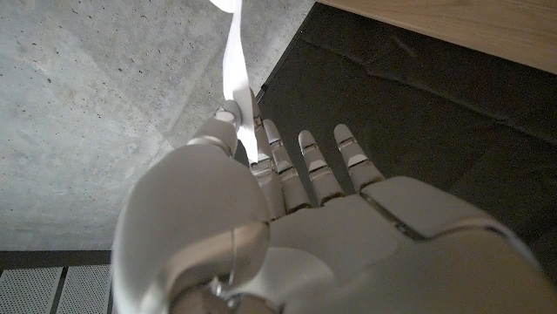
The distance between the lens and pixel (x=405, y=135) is 0.384 m.
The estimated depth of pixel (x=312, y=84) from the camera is 0.617 m.
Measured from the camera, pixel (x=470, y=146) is 0.311 m away.
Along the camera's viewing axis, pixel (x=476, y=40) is 0.322 m out.
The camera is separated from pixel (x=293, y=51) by 0.740 m.
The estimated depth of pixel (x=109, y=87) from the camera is 0.659 m.
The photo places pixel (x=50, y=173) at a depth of 0.746 m.
